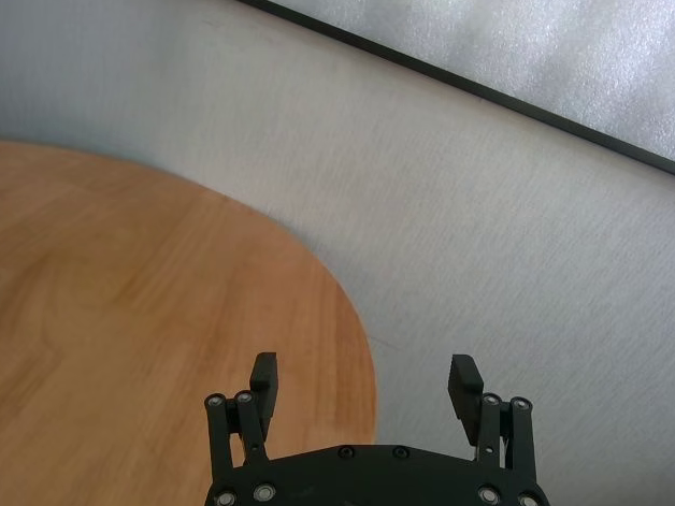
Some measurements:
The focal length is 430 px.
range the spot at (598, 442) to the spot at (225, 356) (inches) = 22.0
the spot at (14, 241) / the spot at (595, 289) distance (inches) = 24.4
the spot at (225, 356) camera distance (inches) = 13.3
